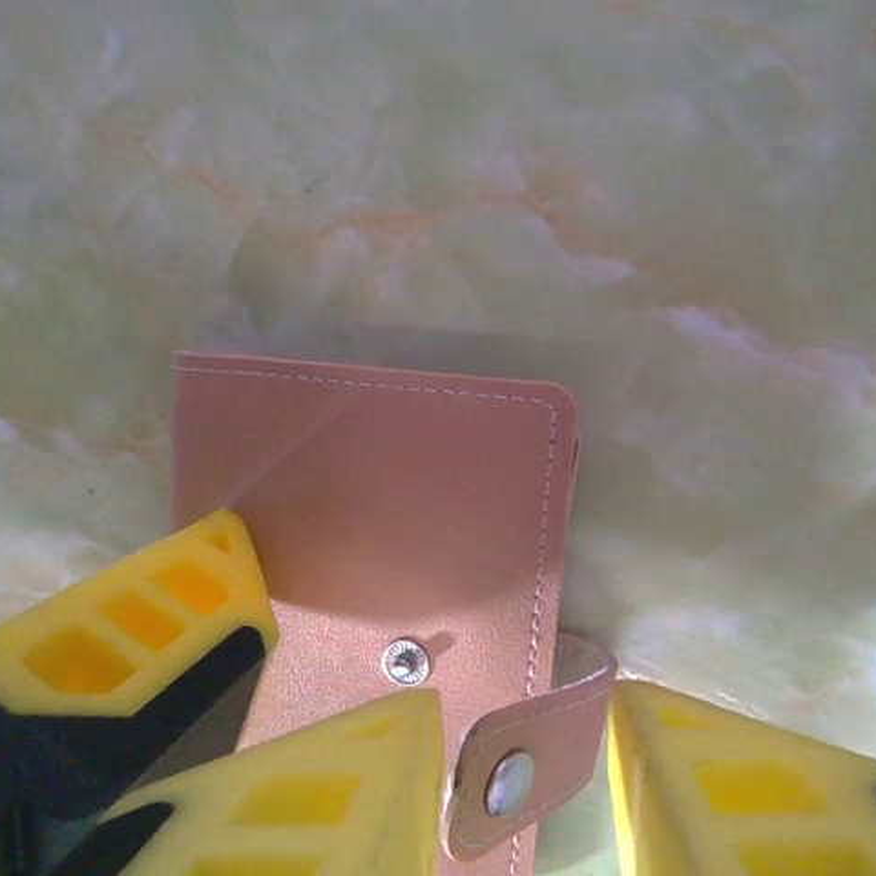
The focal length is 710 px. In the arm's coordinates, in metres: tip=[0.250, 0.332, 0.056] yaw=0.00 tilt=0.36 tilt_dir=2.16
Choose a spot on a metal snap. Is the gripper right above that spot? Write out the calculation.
Metal snap: at (511, 780)
Going straight down, the gripper lands at: (559, 626)
Gap right in the image ≈ -0.004 m
Gap up in the image ≈ -0.015 m
Image right, in the arm's axes = (cos(yaw), sin(yaw)) = (cos(0.00), sin(0.00)) = (1.000, 0.000)
Image up, in the arm's axes = (-sin(yaw), cos(yaw)) = (0.000, 1.000)
Move = gap right × image right + gap up × image up = -0.004 × (1.000, 0.000) + (-0.015) × (0.000, 1.000) = (-0.004, -0.015) m
Goal = tip + move = (0.250, 0.332) + (-0.004, -0.015) = (0.246, 0.317) m
Distance to move = √((-0.004)² + (-0.015)²) = 0.016 m
Lined up (within 0.02 m)? 0.016 < 0.02, so yes
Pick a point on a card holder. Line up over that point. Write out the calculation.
Card holder: at (402, 497)
Going straight down, the gripper lands at: (559, 626)
Gap right in the image ≈ -0.027 m
Gap up in the image ≈ 0.023 m
Image right, in the arm's axes = (cos(yaw), sin(yaw)) = (cos(0.00), sin(0.00)) = (1.000, 0.000)
Image up, in the arm's axes = (-sin(yaw), cos(yaw)) = (0.000, 1.000)
Move = gap right × image right + gap up × image up = -0.027 × (1.000, 0.000) + 0.023 × (0.000, 1.000) = (-0.027, 0.023) m
Goal = tip + move = (0.250, 0.332) + (-0.027, 0.023) = (0.223, 0.355) m
Distance to move = √((-0.027)² + 0.023²) = 0.035 m
Lined up before moving (within 0.02 m)? 0.035 ≥ 0.02, so no
